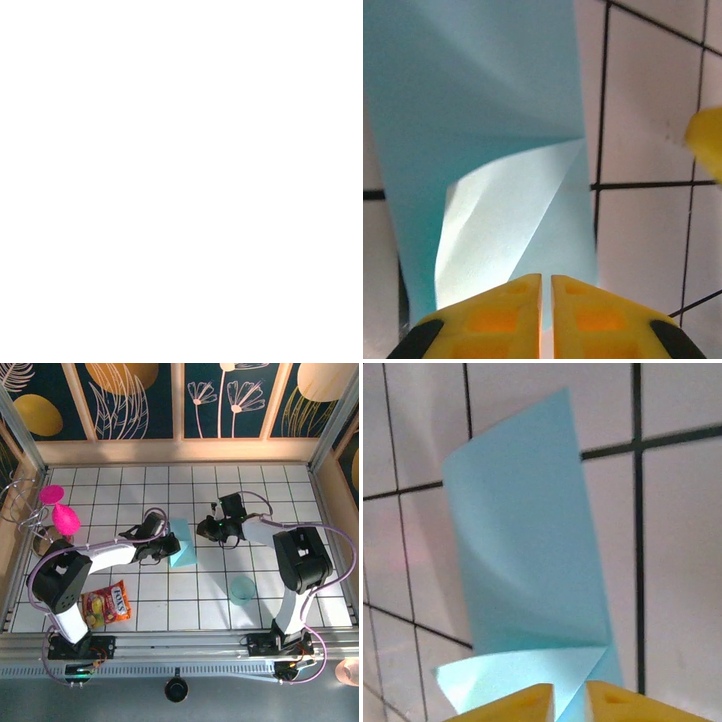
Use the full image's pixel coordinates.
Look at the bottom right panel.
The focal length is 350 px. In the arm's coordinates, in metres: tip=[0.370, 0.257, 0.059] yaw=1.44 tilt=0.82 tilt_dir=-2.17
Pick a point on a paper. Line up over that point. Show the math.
Paper: at (530, 551)
Where the gripper would land: (656, 653)
Gap right in the image: about -0.064 m
Gap up in the image: about 0.035 m
Image right, in the arm's axes = (cos(yaw), sin(yaw)) = (cos(1.44), sin(1.44)) = (0.130, 0.991)
Image up, in the arm's axes = (-sin(yaw), cos(yaw)) = (-0.991, 0.130)
Move = gap right * image right + gap up * image up = -0.064 * (0.130, 0.991) + 0.035 * (-0.991, 0.130) = (-0.043, -0.059) m
Goal = tip + move = (0.370, 0.257) + (-0.043, -0.059) = (0.327, 0.198) m
Length of the move = sqrt((-0.043)^2 + (-0.059)^2) = 0.073 m
Lined up before moving (within 0.02 m)? 0.073 >= 0.02, so no
